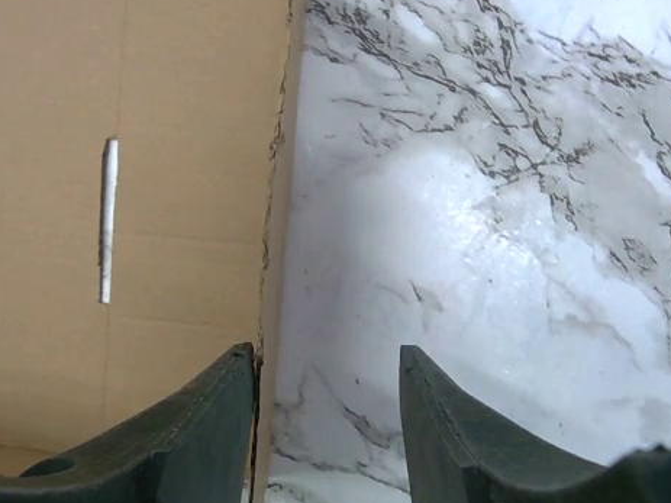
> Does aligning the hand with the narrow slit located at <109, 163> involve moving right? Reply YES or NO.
NO
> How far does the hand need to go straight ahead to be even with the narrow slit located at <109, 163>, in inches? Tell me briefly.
3.3 in from the fingertips.
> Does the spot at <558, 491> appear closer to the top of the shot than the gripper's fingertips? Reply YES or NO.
NO.
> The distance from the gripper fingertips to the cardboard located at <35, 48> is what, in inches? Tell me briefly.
Looks like 6.2 in.
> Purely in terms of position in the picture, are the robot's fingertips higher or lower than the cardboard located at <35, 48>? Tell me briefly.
The robot's fingertips are lower in the picture.
